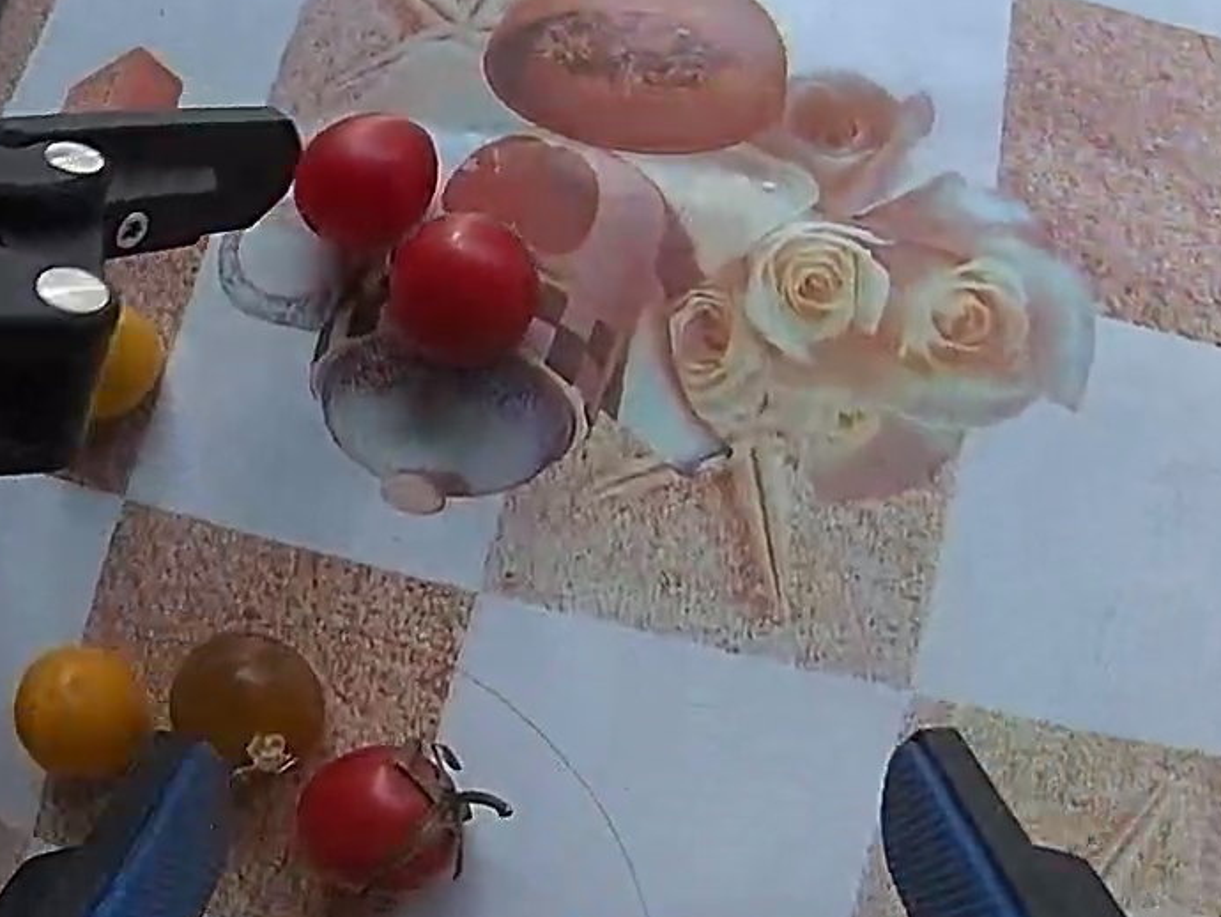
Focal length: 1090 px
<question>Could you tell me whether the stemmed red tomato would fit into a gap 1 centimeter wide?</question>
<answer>no</answer>
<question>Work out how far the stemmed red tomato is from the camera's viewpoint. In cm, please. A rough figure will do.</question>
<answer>14 centimeters</answer>
